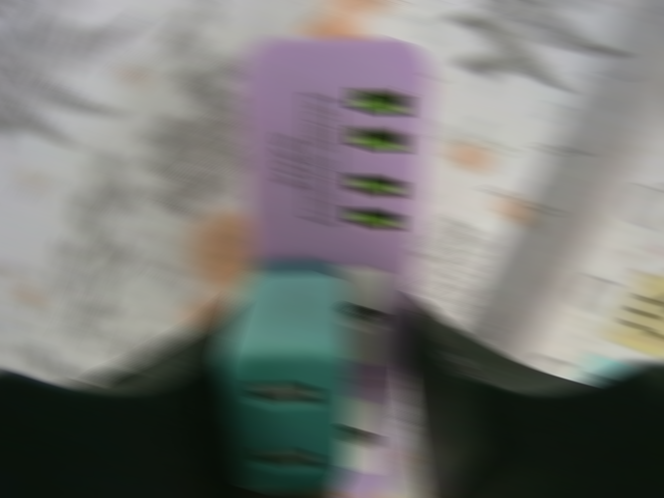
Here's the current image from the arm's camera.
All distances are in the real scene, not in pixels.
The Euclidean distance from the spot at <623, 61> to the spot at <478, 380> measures 0.19 m.
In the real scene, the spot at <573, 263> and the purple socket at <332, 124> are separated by 0.13 m, point to point.
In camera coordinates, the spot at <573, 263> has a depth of 0.18 m.
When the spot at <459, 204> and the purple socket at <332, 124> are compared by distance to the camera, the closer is the purple socket at <332, 124>.
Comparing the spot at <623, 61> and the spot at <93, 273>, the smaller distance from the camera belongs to the spot at <623, 61>.
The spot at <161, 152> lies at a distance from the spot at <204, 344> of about 0.13 m.
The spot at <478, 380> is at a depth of 0.07 m.
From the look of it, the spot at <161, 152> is 0.20 m from the camera.
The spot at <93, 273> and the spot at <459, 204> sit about 0.19 m from each other.
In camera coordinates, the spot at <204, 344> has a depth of 0.09 m.
